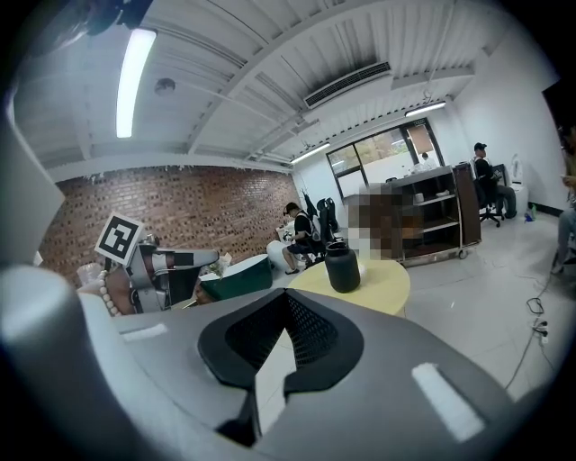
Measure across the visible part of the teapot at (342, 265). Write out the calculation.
Real size: about 12.9 cm
Opposite edges: (326, 270), (357, 262)
Size in pixels = sqrt((357 - 326)^2 + (270 - 262)^2) = 32 px
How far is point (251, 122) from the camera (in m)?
2.164
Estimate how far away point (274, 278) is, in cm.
251.6
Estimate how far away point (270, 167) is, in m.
3.850
